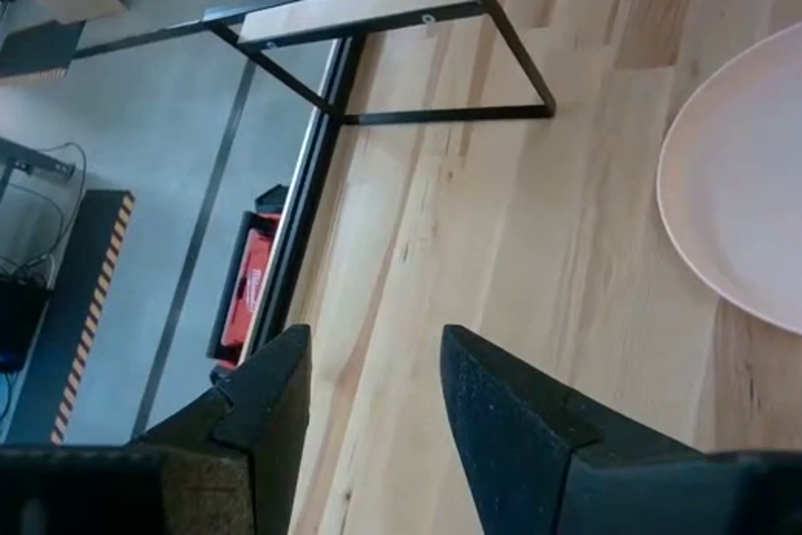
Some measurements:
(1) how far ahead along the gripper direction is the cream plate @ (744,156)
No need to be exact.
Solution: 205 mm
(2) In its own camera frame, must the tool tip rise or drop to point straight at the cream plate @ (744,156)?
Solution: up
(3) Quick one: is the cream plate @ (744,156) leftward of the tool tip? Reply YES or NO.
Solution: NO
